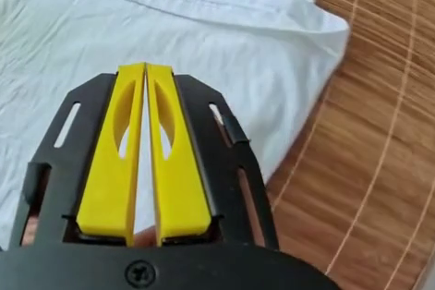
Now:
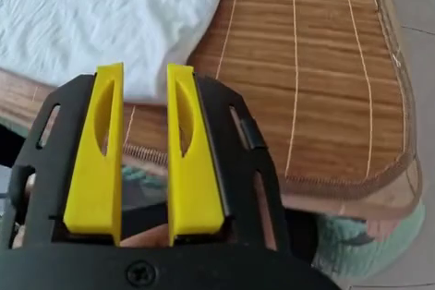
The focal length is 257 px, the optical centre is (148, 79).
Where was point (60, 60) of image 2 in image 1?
hidden
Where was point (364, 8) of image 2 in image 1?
[417, 252]
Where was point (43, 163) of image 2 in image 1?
on the gripper
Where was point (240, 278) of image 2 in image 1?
on the gripper
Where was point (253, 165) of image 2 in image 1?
on the gripper
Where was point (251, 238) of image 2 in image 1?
on the gripper
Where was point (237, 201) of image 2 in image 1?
on the gripper
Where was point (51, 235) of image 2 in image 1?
on the gripper
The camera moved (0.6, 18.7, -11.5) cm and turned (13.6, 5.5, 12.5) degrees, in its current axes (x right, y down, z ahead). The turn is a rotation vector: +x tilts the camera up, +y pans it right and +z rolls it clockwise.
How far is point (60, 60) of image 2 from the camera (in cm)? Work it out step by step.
Match in image 1: hidden, so can't triangulate
Estimated depth ≈ 26.5 cm
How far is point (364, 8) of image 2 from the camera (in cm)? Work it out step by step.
Match in image 1: (417, 252)
Lens distortion: too large to triangulate
Estimated depth ≈ 20.9 cm
